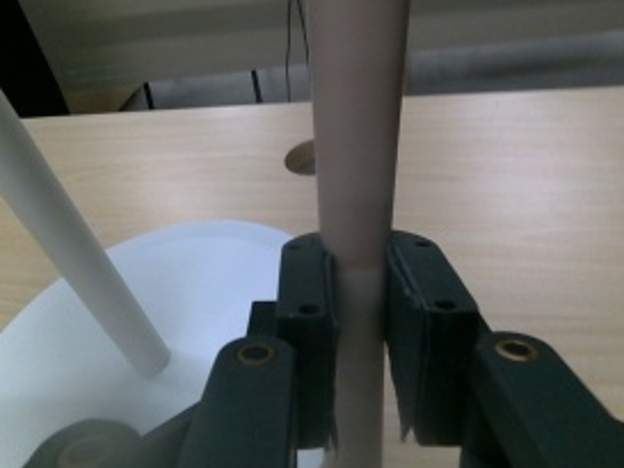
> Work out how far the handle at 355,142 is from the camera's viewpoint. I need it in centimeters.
I'd estimate 8.6 centimeters.
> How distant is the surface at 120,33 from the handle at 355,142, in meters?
About 1.685 meters, straight-line.
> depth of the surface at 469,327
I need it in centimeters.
Roughly 7.6 centimeters.
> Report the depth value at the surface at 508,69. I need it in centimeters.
I'd estimate 158.5 centimeters.
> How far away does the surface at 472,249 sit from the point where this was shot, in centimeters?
27.8 centimeters from the camera.
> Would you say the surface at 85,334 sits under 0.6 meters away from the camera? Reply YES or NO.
YES
